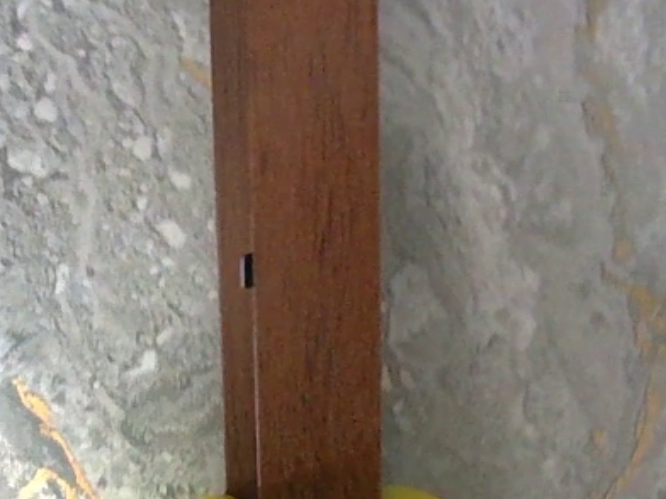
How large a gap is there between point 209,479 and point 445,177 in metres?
0.055

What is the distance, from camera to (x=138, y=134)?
9.2 cm

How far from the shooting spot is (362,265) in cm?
7.2

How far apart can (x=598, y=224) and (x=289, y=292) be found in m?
0.047

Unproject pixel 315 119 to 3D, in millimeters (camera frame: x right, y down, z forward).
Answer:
(-2, -14, 70)

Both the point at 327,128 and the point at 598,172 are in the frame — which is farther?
the point at 598,172

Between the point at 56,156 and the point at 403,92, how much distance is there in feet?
0.161

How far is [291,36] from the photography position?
7.0 centimetres

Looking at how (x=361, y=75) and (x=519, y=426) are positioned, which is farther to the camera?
(x=519, y=426)

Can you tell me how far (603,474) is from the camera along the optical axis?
0.095m

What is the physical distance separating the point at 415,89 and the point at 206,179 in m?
0.031

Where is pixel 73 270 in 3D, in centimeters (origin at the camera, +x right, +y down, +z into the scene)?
(-3.7, 0.3, 9.3)

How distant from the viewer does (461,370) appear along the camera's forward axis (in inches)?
3.70

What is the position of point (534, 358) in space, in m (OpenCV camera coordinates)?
(0.028, 0.016, 0.094)

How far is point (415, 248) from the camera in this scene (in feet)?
0.305

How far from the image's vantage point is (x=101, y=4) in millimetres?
91

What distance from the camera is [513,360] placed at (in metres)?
0.094

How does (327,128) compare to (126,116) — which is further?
(126,116)

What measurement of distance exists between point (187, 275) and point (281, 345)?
0.027m

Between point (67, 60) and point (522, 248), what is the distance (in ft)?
0.224

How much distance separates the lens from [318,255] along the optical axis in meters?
0.071
